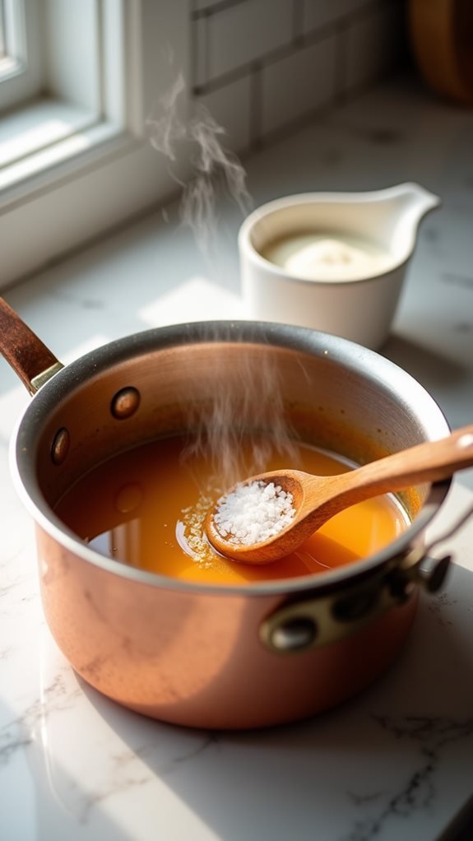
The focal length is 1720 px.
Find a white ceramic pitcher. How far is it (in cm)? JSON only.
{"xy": [322, 294], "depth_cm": 88.8}
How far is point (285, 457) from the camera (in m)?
0.835
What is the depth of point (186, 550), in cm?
77.5
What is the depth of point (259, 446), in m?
0.842
